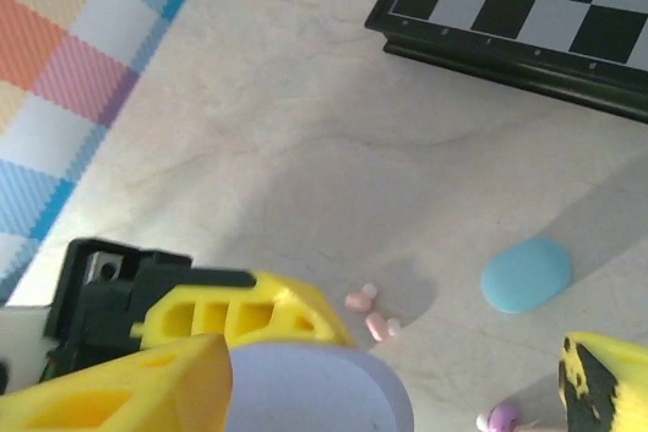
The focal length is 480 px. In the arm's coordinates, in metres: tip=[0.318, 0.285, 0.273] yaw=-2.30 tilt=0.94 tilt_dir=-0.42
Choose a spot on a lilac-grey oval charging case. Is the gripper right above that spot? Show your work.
Lilac-grey oval charging case: pixel (321, 411)
Spot straight below the gripper: (547, 377)
Gap right in the picture ~ -0.027 m
Gap up in the picture ~ -0.011 m
Picture right, in the arm's axes = (cos(yaw), sin(yaw)) = (cos(-2.30), sin(-2.30)) = (-0.666, -0.746)
Picture up, in the arm's axes = (-sin(yaw), cos(yaw)) = (0.746, -0.666)
Move = gap right * picture right + gap up * picture up = -0.027 * (-0.666, -0.746) + (-0.011) * (0.746, -0.666) = (0.010, 0.027) m
Goal = tip + move = (0.318, 0.285) + (0.010, 0.027) = (0.328, 0.312) m
Distance to move = sqrt(0.010**2 + 0.027**2) = 0.029 m
Lined up (within 0.02 m)? 0.029 >= 0.02, so no
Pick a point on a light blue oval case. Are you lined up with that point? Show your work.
Light blue oval case: pixel (527, 273)
Spot straight below the gripper: (547, 377)
Gap right in the picture ~ -0.002 m
Gap up in the picture ~ 0.062 m
Picture right, in the arm's axes = (cos(yaw), sin(yaw)) = (cos(-2.30), sin(-2.30)) = (-0.666, -0.746)
Picture up, in the arm's axes = (-sin(yaw), cos(yaw)) = (0.746, -0.666)
Move = gap right * picture right + gap up * picture up = -0.002 * (-0.666, -0.746) + 0.062 * (0.746, -0.666) = (0.048, -0.040) m
Goal = tip + move = (0.318, 0.285) + (0.048, -0.040) = (0.366, 0.245) m
Distance to move = sqrt(0.048**2 + (-0.040)**2) = 0.062 m
Lined up (within 0.02 m)? 0.062 >= 0.02, so no
